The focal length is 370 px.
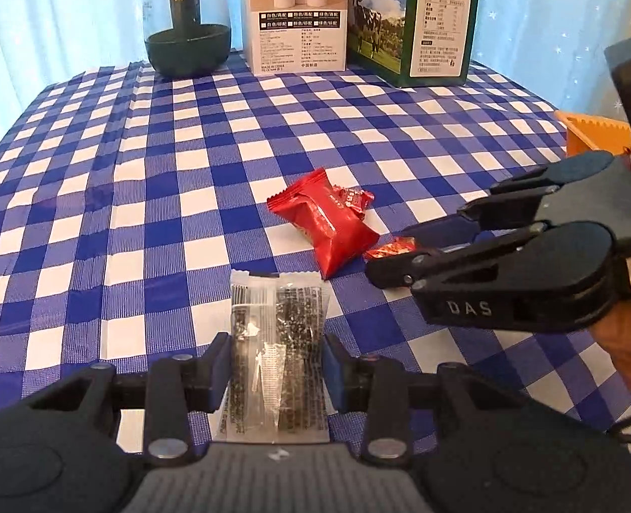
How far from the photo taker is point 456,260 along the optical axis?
0.504 feet

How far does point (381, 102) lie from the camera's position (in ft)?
1.340

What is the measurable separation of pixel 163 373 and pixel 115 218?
0.684 feet

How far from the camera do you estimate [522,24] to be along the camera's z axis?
2.197 feet

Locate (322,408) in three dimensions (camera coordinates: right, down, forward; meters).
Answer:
(0.004, 0.060, 0.138)

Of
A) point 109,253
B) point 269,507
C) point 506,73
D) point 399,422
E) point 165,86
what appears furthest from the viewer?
point 506,73

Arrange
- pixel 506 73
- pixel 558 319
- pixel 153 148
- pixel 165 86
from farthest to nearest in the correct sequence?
pixel 506 73, pixel 165 86, pixel 153 148, pixel 558 319

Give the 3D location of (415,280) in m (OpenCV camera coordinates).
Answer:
(0.048, 0.011, 0.176)

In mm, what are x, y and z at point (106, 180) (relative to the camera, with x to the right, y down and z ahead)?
(-179, -66, 281)

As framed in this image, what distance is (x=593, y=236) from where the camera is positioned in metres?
0.107

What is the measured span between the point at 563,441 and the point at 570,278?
6.2 centimetres

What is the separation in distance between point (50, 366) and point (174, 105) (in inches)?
13.02

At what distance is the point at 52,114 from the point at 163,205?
30.8 centimetres

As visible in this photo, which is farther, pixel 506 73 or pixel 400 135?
pixel 506 73

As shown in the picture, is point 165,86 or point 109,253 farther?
point 165,86

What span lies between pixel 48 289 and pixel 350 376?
213 mm

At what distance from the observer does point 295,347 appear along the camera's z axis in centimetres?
14.7

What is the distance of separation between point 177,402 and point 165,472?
0.90 inches

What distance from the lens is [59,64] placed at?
0.653 m

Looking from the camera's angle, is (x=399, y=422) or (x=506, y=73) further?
(x=506, y=73)

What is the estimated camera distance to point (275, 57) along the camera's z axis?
45.2 centimetres

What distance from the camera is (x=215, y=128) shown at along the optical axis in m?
0.346

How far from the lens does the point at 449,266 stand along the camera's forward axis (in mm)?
155
